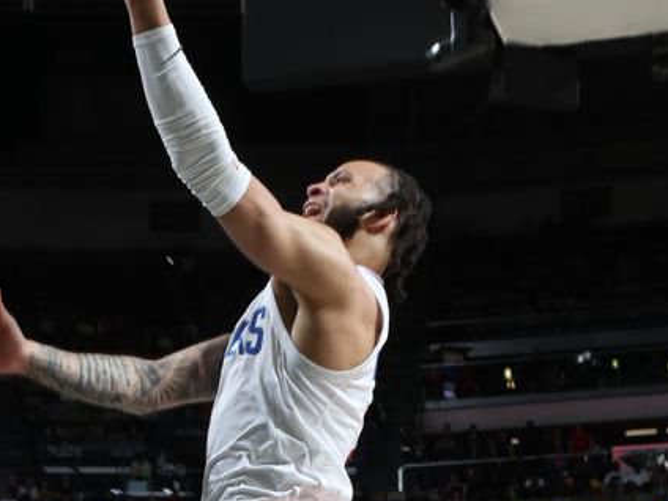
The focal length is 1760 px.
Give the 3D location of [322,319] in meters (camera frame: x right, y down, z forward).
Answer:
(-0.03, 0.16, 4.15)

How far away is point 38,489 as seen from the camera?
25.9m

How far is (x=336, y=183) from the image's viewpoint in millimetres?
4542

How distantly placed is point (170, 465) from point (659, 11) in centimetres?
2219

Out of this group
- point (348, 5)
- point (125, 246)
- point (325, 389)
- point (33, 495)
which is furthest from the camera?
point (125, 246)

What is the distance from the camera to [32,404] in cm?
2877

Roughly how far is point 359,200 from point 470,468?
22.4 m

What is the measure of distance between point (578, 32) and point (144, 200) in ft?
86.2

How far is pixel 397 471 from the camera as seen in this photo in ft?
88.8

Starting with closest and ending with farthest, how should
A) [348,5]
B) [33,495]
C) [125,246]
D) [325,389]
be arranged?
1. [325,389]
2. [348,5]
3. [33,495]
4. [125,246]

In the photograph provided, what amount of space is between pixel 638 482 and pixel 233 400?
21.7 metres

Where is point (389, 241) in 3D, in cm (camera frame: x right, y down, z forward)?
(14, -2, 457)

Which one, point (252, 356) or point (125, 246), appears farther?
point (125, 246)

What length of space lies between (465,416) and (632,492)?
4.50m

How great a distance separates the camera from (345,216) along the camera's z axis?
4.50 m

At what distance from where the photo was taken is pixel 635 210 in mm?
31125

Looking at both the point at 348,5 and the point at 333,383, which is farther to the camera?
the point at 348,5

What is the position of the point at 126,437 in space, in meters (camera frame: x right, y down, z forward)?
(-3.31, 2.98, 27.89)

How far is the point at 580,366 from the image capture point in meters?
28.8

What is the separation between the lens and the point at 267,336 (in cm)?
434

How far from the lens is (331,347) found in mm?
4170

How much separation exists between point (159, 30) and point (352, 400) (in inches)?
41.4

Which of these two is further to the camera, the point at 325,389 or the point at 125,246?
the point at 125,246
